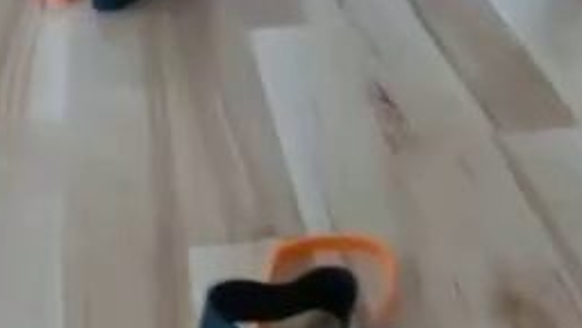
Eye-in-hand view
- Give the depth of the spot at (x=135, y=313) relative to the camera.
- 243 millimetres.
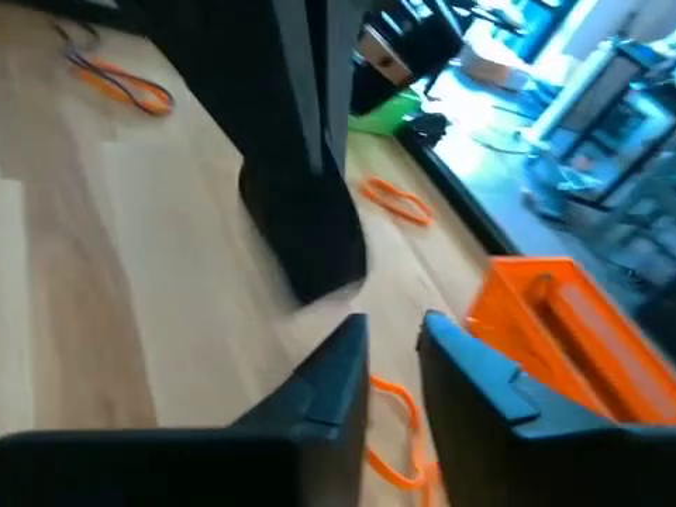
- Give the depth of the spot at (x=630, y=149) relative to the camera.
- 3335 millimetres.
